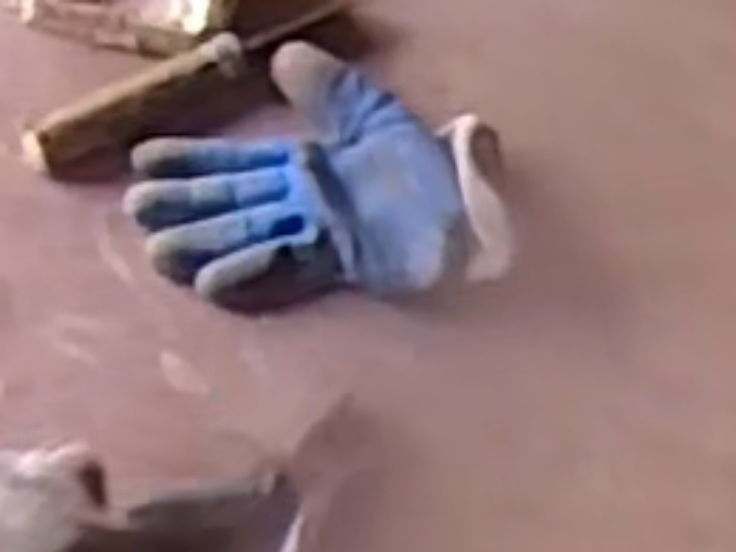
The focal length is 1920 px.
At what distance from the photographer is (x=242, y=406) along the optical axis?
85.0 centimetres

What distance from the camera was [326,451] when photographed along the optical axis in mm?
845

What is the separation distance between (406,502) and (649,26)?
0.326 meters

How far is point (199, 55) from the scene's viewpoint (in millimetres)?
927

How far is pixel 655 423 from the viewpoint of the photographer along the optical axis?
89.4 cm

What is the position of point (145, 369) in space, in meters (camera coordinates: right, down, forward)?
(-0.099, 0.041, 0.856)

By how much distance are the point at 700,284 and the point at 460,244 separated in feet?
0.432

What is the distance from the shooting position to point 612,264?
3.091 ft

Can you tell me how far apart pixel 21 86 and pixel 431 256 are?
0.214 metres

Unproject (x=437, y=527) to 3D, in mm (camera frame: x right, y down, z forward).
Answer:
(30, 108, 833)

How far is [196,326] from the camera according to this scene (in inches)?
34.17

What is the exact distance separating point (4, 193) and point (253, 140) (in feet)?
0.391

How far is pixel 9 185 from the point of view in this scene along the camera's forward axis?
0.886 meters

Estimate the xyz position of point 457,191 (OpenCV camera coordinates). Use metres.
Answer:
(0.042, -0.040, 0.908)

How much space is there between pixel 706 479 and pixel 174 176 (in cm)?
27.9

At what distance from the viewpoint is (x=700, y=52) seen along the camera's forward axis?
3.343 ft

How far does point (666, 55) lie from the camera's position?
3.346ft
